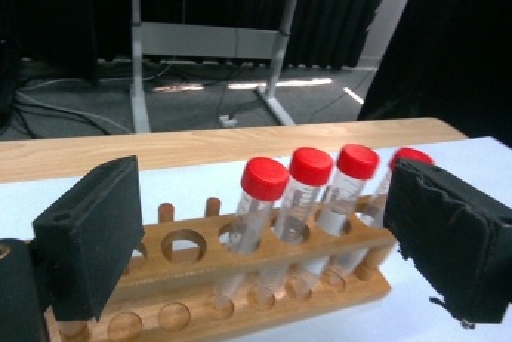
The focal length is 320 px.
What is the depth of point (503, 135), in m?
1.049
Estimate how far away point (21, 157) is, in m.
0.345
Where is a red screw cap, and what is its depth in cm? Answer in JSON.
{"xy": [311, 162], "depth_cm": 15.6}
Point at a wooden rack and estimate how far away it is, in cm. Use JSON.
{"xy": [160, 308], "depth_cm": 20.7}
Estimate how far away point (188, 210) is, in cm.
29.8
